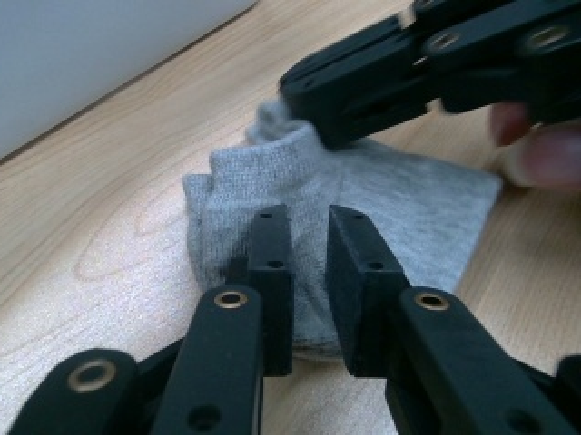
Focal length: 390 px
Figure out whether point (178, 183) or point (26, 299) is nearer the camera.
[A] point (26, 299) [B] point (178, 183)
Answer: [A]
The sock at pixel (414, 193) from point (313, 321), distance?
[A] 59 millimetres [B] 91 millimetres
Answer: [A]
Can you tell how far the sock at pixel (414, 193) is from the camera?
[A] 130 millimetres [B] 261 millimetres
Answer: [A]
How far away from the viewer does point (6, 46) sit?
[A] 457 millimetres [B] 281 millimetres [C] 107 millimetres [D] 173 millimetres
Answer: [C]
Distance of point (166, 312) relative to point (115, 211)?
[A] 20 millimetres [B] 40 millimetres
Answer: [B]
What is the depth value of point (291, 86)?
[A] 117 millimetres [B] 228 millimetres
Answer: [A]
